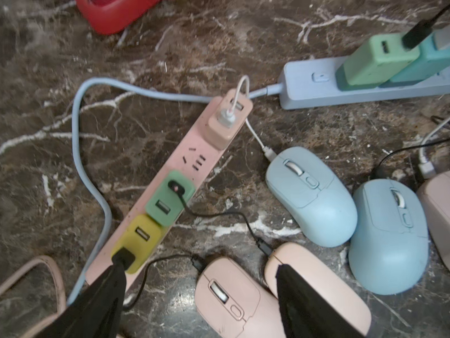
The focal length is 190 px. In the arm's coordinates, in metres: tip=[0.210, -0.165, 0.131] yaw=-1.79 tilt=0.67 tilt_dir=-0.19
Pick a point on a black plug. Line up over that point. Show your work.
Black plug: at (175, 186)
Going straight down, the gripper lands at: (200, 239)
Offset right in the image ≈ -0.019 m
Offset up in the image ≈ 0.048 m
Image right, in the arm's axes = (cos(yaw), sin(yaw)) = (cos(-1.79), sin(-1.79)) = (-0.217, -0.976)
Image up, in the arm's axes = (-sin(yaw), cos(yaw)) = (0.976, -0.217)
Move = offset right · image right + offset up · image up = -0.019 · (-0.217, -0.976) + 0.048 · (0.976, -0.217) = (0.051, 0.008) m
Target = tip + move = (0.210, -0.165) + (0.051, 0.008) = (0.261, -0.157) m
Length of the move = √(0.051² + 0.008²) = 0.052 m
Lined up before moving (within 0.02 m)? 0.052 ≥ 0.02, so no
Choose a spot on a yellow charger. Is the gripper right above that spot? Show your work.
Yellow charger: at (139, 240)
Going straight down, the gripper lands at: (200, 239)
Offset right in the image ≈ -0.047 m
Offset up in the image ≈ 0.010 m
Image right, in the arm's axes = (cos(yaw), sin(yaw)) = (cos(-1.79), sin(-1.79)) = (-0.217, -0.976)
Image up, in the arm's axes = (-sin(yaw), cos(yaw)) = (0.976, -0.217)
Move = offset right · image right + offset up · image up = -0.047 · (-0.217, -0.976) + 0.010 · (0.976, -0.217) = (0.020, 0.044) m
Target = tip + move = (0.210, -0.165) + (0.020, 0.044) = (0.230, -0.121) m
Length of the move = √(0.020² + 0.044²) = 0.048 m
Lined up (within 0.02 m)? 0.048 ≥ 0.02, so no
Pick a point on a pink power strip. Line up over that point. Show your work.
Pink power strip: at (193, 149)
Going straight down, the gripper lands at: (200, 239)
Offset right in the image ≈ -0.007 m
Offset up in the image ≈ 0.091 m
Image right, in the arm's axes = (cos(yaw), sin(yaw)) = (cos(-1.79), sin(-1.79)) = (-0.217, -0.976)
Image up, in the arm's axes = (-sin(yaw), cos(yaw)) = (0.976, -0.217)
Move = offset right · image right + offset up · image up = -0.007 · (-0.217, -0.976) + 0.091 · (0.976, -0.217) = (0.090, -0.013) m
Target = tip + move = (0.210, -0.165) + (0.090, -0.013) = (0.300, -0.178) m
Length of the move = √(0.090² + (-0.013)²) = 0.091 m
Lined up before moving (within 0.02 m)? 0.091 ≥ 0.02, so no
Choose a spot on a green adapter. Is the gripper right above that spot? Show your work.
Green adapter: at (381, 57)
Going straight down, the gripper lands at: (200, 239)
Offset right in the image ≈ 0.162 m
Offset up in the image ≈ 0.154 m
Image right, in the arm's axes = (cos(yaw), sin(yaw)) = (cos(-1.79), sin(-1.79)) = (-0.217, -0.976)
Image up, in the arm's axes = (-sin(yaw), cos(yaw)) = (0.976, -0.217)
Move = offset right · image right + offset up · image up = 0.162 · (-0.217, -0.976) + 0.154 · (0.976, -0.217) = (0.115, -0.192) m
Target = tip + move = (0.210, -0.165) + (0.115, -0.192) = (0.325, -0.357) m
Length of the move = √(0.115² + (-0.192)²) = 0.224 m
Lined up (within 0.02 m)? 0.224 ≥ 0.02, so no
